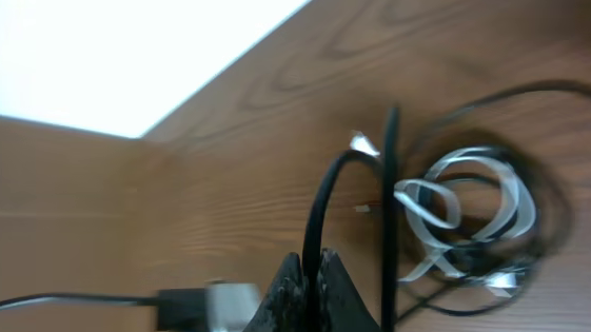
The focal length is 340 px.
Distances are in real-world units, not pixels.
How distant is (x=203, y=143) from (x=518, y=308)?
57.7 centimetres

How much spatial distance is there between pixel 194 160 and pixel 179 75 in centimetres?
17.3

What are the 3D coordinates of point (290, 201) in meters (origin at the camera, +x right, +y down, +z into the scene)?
(-0.007, 0.050, 0.483)

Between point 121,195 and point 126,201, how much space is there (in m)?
0.02

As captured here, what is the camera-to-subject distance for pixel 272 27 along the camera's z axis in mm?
565

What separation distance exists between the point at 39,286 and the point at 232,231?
53.1 cm

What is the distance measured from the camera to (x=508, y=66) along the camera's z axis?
11.83 inches

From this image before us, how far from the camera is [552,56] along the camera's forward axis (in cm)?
27.7

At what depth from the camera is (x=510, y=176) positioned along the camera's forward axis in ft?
0.94

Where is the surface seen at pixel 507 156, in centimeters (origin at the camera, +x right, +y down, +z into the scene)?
(18.4, -0.8, 29.2)

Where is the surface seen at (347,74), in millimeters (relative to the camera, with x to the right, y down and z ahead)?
(67, -119, 439)

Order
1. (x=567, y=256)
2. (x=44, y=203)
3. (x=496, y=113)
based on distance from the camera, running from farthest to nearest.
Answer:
(x=44, y=203), (x=496, y=113), (x=567, y=256)

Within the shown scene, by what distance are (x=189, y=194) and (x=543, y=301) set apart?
0.61 m

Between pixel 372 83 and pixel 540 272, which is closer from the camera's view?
pixel 540 272

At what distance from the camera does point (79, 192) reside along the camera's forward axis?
864 mm

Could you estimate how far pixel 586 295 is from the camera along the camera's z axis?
0.797 ft

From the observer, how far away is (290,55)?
1.732 feet

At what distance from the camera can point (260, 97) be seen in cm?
56.8

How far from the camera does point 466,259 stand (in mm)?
305

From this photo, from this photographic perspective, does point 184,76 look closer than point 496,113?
No

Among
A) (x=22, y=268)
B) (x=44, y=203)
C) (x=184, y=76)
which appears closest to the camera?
(x=184, y=76)

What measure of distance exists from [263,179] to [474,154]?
310 millimetres

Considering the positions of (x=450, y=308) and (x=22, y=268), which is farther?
(x=22, y=268)
